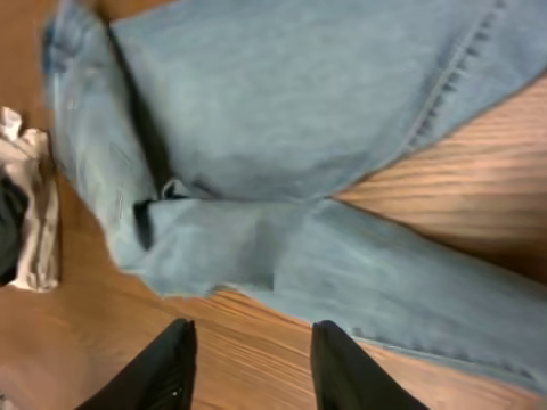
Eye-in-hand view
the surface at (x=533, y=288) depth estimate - 24.2 cm
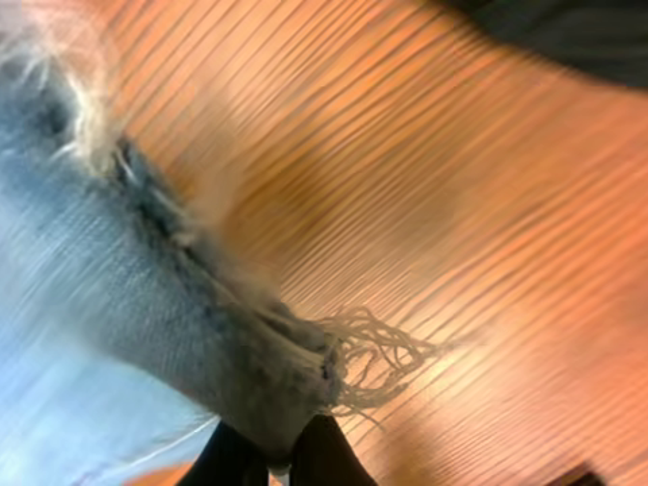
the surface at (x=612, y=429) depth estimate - 35.9 cm
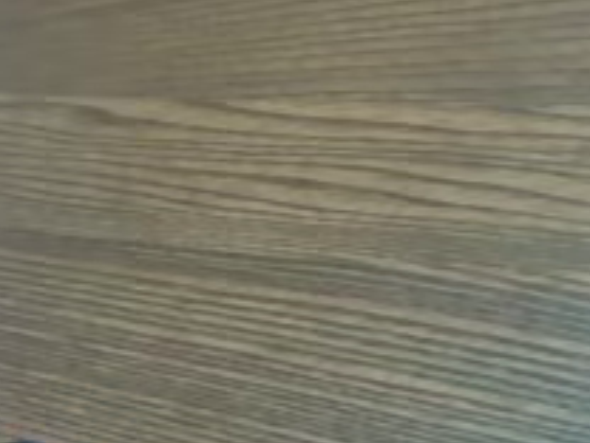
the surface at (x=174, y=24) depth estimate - 45.2 cm
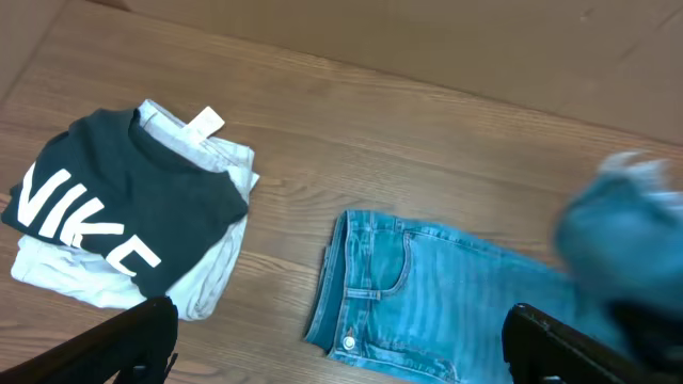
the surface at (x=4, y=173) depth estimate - 52.3 cm
